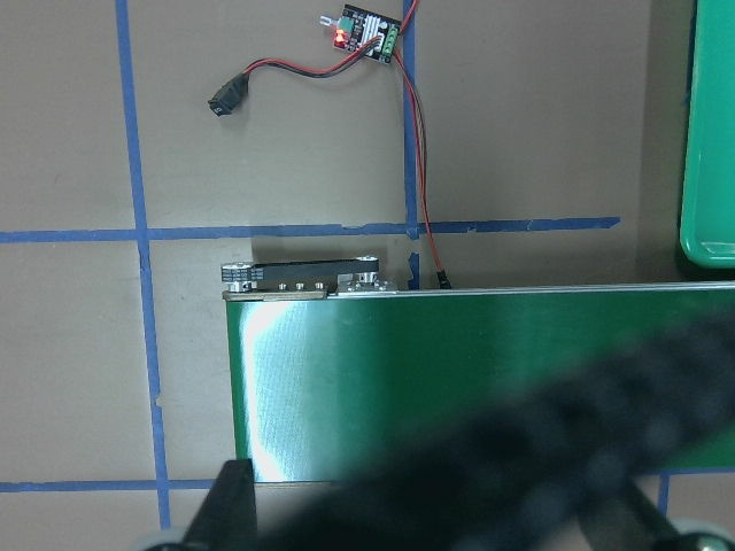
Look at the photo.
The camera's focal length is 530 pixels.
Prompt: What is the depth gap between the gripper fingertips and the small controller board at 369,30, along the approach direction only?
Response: Approximately 31.0 centimeters.

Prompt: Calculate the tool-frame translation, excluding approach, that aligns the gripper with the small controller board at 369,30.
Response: 1.6 centimeters left, 22.9 centimeters up.

